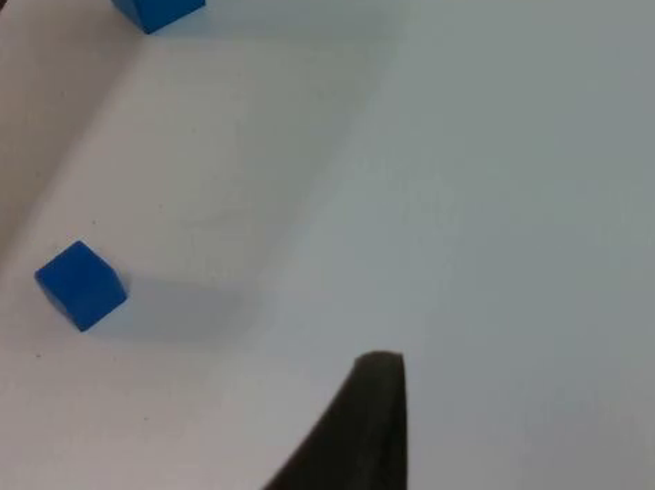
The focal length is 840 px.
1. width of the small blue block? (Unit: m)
0.034 m
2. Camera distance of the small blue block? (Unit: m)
0.430 m
